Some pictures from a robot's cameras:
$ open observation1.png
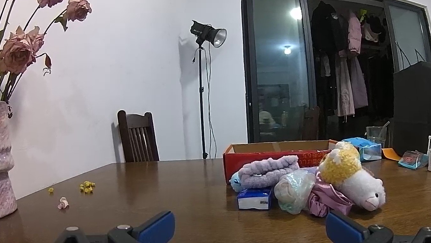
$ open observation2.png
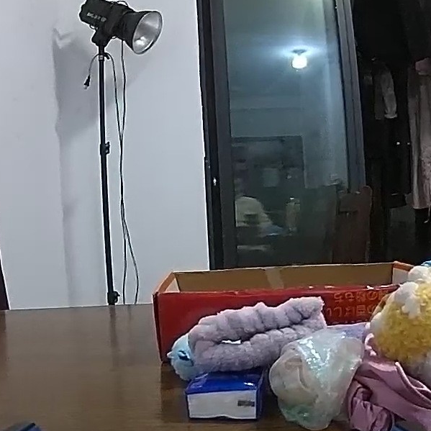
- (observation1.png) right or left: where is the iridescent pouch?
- right
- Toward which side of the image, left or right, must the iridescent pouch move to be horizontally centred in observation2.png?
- left
